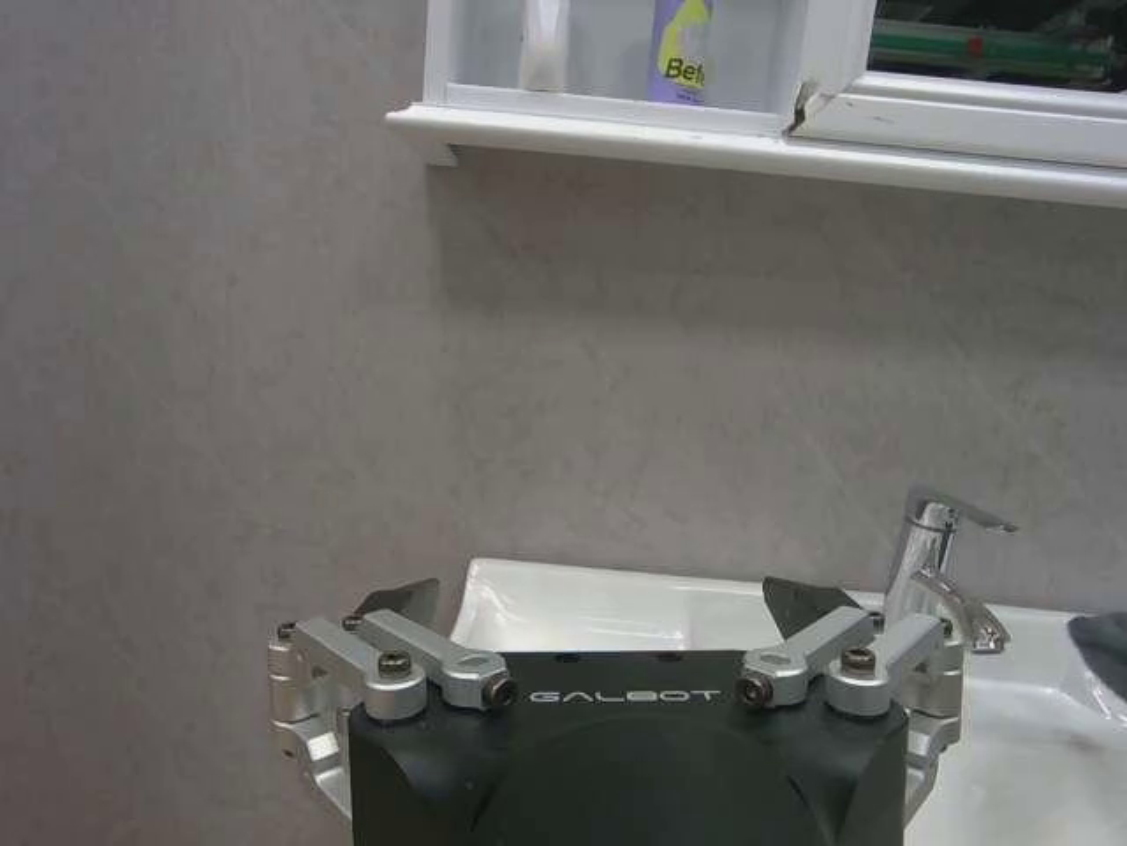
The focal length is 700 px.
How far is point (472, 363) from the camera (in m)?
0.648
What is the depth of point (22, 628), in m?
0.708
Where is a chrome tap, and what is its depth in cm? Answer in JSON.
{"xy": [921, 586], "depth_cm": 57.6}
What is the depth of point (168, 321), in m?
0.649
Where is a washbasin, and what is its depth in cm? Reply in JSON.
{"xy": [1034, 776], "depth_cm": 56.1}
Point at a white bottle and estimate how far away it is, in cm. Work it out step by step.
Pixel: (537, 53)
Edge pixels: (523, 43), (567, 46)
Apparent size = sqrt((567 - 523)**2 + (46 - 43)**2) = 44 px
Actual size ~ 3.3 cm
Distance = focal length * actual size / apparent size = 700 * 3.3 / 44 = 52.5 cm
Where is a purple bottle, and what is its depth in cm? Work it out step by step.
Pixel: (678, 53)
Edge pixels: (651, 48), (705, 53)
Apparent size = sqrt((705 - 651)**2 + (53 - 48)**2) = 54 px
Actual size ~ 4.2 cm
Distance = focal length * actual size / apparent size = 700 * 4.2 / 54 = 54.4 cm
